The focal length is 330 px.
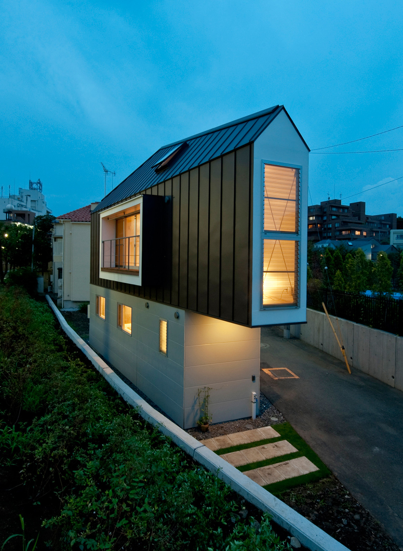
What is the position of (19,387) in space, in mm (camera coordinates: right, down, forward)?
(-2516, 1547, 4508)

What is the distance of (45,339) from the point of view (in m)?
8.45

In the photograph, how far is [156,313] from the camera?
834cm

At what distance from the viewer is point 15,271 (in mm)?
25984

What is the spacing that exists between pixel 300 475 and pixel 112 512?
369 centimetres

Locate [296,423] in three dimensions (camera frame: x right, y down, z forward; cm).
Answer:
(210, 327, 725)

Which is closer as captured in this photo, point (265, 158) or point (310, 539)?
point (310, 539)

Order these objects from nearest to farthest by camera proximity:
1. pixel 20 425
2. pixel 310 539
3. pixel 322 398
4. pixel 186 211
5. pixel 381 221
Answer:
pixel 310 539 < pixel 20 425 < pixel 186 211 < pixel 322 398 < pixel 381 221

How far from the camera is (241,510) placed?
3314 millimetres

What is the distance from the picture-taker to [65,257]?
22172 millimetres

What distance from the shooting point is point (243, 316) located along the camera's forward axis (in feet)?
17.7

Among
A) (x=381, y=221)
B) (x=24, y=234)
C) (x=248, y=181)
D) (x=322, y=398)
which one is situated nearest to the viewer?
(x=248, y=181)

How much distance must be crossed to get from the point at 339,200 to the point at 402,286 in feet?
199

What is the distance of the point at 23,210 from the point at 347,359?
66.2m

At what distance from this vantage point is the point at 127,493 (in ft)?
9.32

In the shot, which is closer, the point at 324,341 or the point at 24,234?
the point at 324,341

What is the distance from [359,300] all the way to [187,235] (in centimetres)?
765

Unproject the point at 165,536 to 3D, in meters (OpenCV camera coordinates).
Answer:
(-0.27, 2.01, 2.51)

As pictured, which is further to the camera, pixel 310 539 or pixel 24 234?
pixel 24 234

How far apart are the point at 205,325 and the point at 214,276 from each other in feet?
4.77

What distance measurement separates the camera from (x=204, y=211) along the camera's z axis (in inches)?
253

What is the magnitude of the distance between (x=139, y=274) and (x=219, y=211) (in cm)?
284

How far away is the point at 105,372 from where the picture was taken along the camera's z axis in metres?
7.55
